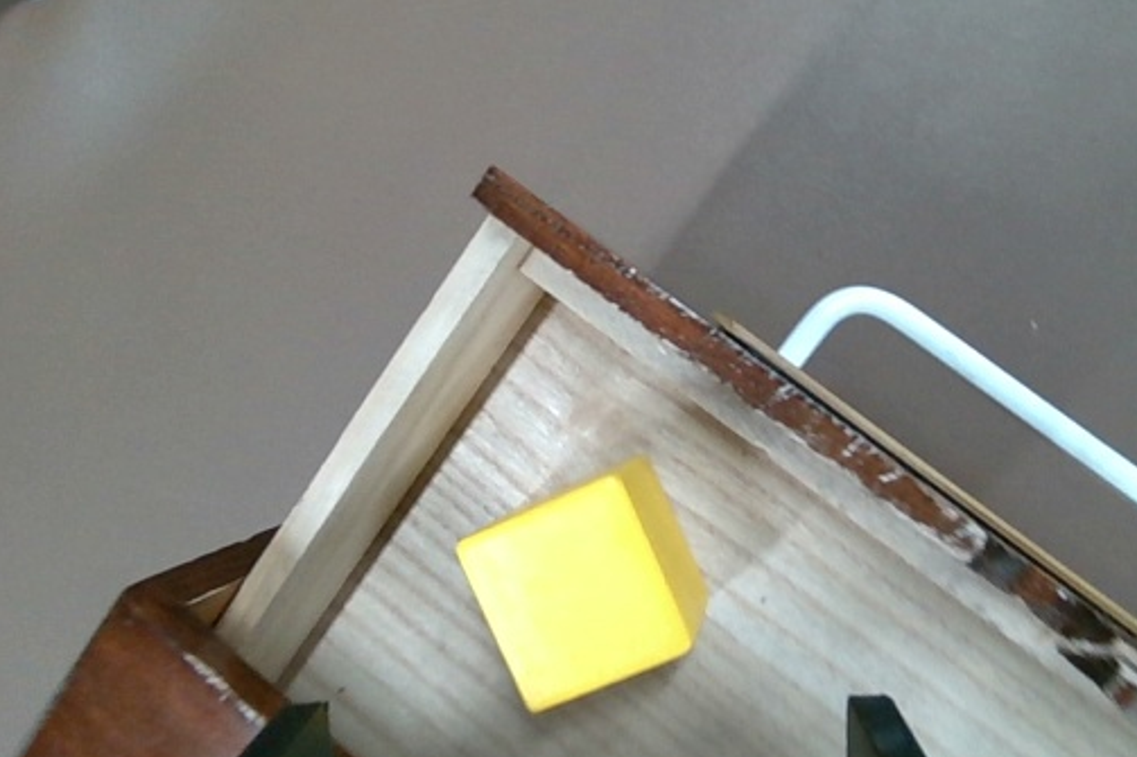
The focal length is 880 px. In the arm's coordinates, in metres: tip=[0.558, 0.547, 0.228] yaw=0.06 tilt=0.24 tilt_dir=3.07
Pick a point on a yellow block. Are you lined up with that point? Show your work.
Yellow block: at (588, 586)
Spot straight below the gripper: (651, 621)
Gap right in the image ≈ -0.015 m
Gap up in the image ≈ 0.009 m
Image right, in the arm's axes = (cos(yaw), sin(yaw)) = (cos(0.06), sin(0.06)) = (0.998, 0.060)
Image up, in the arm's axes = (-sin(yaw), cos(yaw)) = (-0.060, 0.998)
Move = gap right × image right + gap up × image up = -0.015 × (0.998, 0.060) + 0.009 × (-0.060, 0.998) = (-0.016, 0.008) m
Target = tip + move = (0.558, 0.547) + (-0.016, 0.008) = (0.542, 0.555) m
Distance to move = √((-0.016)² + 0.008²) = 0.018 m
Lined up (within 0.02 m)? 0.018 < 0.02, so yes
